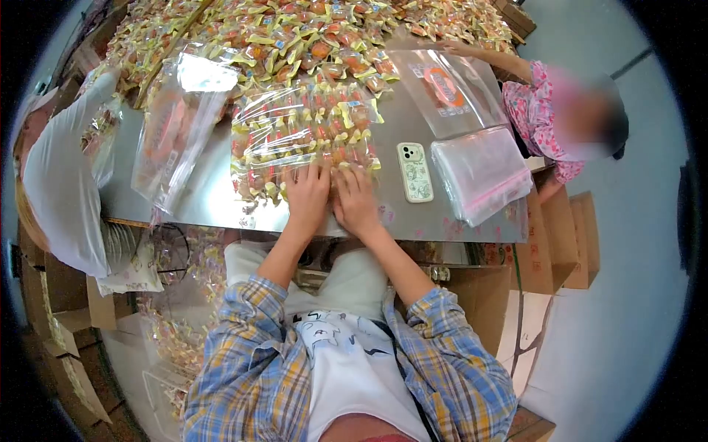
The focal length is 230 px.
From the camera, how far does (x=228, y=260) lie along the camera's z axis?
58.5 cm

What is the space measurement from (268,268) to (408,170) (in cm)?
42.3

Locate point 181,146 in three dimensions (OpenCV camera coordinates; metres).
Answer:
(-0.430, -0.186, 0.443)

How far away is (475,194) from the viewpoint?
0.570 meters

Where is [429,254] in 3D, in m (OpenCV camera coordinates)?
(0.451, 0.205, 1.223)

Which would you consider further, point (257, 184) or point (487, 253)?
point (487, 253)

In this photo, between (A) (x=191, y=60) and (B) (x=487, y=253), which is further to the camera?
(B) (x=487, y=253)

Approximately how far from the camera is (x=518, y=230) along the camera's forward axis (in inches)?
25.60

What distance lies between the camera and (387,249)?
44.8 cm

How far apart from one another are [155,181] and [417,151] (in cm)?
71.6

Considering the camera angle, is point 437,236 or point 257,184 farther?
point 437,236

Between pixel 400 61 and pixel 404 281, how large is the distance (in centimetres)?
74.7

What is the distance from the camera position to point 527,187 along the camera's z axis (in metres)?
0.650

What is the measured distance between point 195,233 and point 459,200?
123.7 centimetres

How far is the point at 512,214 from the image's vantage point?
648 millimetres

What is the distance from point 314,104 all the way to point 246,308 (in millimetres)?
475

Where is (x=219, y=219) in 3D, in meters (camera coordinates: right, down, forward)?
(-0.308, 0.001, 0.479)

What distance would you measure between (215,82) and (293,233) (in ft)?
1.436

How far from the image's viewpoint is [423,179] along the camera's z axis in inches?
23.17

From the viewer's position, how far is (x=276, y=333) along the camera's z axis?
351 mm

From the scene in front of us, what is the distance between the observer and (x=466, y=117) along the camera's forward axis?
2.169ft
